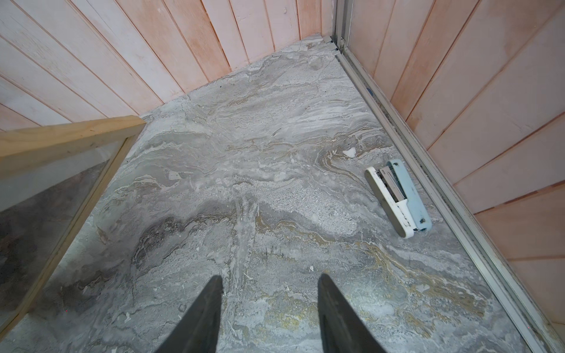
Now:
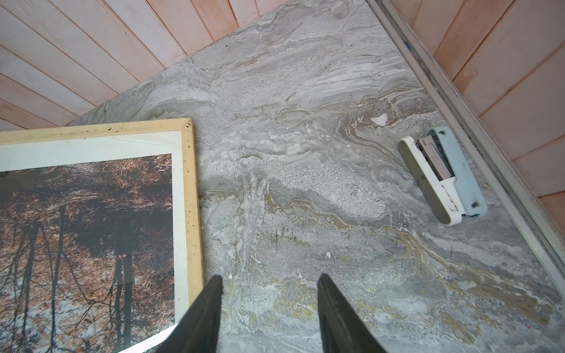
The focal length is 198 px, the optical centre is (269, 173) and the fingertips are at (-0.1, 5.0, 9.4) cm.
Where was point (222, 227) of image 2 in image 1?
[216, 248]
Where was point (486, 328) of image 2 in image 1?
[439, 323]
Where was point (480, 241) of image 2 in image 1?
[430, 250]
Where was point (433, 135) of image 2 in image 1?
[389, 166]
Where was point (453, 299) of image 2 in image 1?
[413, 300]
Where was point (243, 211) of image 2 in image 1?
[236, 232]
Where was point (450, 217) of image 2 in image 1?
[405, 232]
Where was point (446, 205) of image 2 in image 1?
[402, 222]
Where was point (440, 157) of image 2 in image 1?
[396, 183]
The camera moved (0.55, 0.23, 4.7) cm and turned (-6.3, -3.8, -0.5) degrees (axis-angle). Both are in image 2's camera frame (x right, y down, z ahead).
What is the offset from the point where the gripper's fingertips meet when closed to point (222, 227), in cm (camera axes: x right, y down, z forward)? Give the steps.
In image 1: (216, 248)
Lens distortion: small
Corrected for the turn = (216, 248) rotated by (6.3, 3.8, 0.5) degrees = (231, 223)
Parallax in x = 231 - 222 = 9 px, too small to triangulate
Estimated depth ≈ 31.3 cm
Right of the camera ≈ -7.4 cm
Down from the camera ≈ 8.1 cm
From the fingertips = (right, down, depth) - fingertips = (-7.4, 8.1, 31.3) - (-0.1, 5.0, 9.4) = (-7.3, 3.1, 21.9) cm
Between the fingers? no
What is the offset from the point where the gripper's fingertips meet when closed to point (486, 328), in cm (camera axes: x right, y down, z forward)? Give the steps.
In image 1: (439, 323)
Lens distortion: small
Corrected for the turn = (439, 323) rotated by (6.3, 3.8, 0.5) degrees = (448, 300)
Parallax in x = 448 - 486 = -38 px
Pixels from centre = 448 - 269 = 179 px
Depth = (focal length * move right - pixels from centre * move ahead) / parallax = (198 * 0.55 - 179 * 4.7) / (-38) = (108.9 - 841.3) / (-38) = -732.4 / (-38) = 19.3 cm
Right of the camera ≈ 21.3 cm
Down from the camera ≈ 14.2 cm
From the fingertips = (right, down, depth) - fingertips = (21.3, 14.2, 19.3) - (-0.1, 5.0, 9.4) = (21.4, 9.2, 9.9) cm
Between the fingers? no
